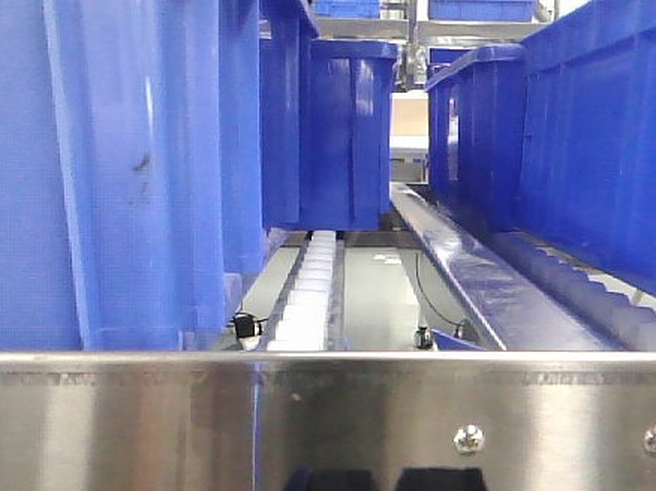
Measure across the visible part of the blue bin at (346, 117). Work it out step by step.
Real size ≈ 18.5 cm
Edges: (341, 230), (351, 40)
Size in pixels = sqrt((351 - 341)^2 + (230 - 40)^2) = 190 px
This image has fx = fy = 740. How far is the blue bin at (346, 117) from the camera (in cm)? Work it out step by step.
Depth = focal length * real size / size in pixels = 740 * 18.5 / 190 = 72.1 cm
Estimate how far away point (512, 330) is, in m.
0.330
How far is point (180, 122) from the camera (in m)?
0.263
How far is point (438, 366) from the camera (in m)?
0.229
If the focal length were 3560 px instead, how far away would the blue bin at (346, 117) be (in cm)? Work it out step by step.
Depth = focal length * real size / size in pixels = 3560 * 18.5 / 190 = 346.6 cm
